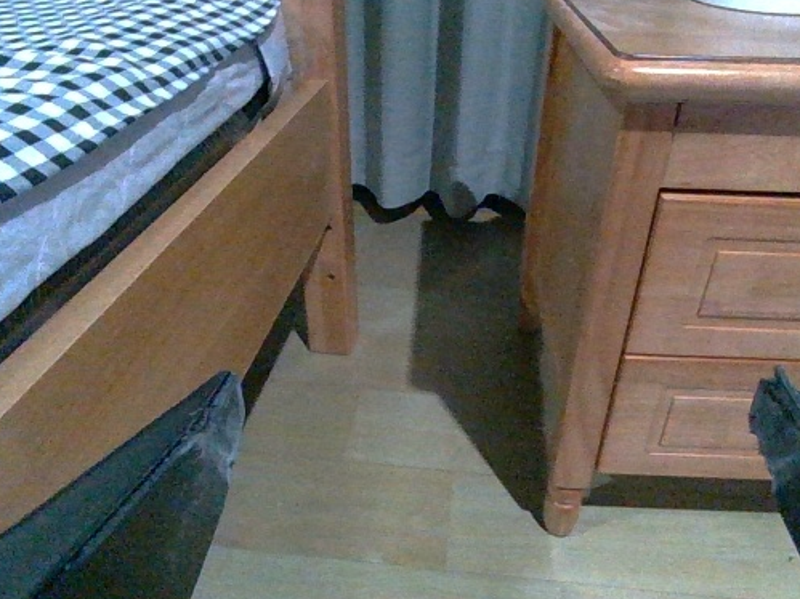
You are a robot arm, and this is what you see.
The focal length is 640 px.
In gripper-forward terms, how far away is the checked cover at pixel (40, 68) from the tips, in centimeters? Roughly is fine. 28 cm.
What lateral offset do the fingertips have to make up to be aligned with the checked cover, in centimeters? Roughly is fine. Looks like 22 cm left.
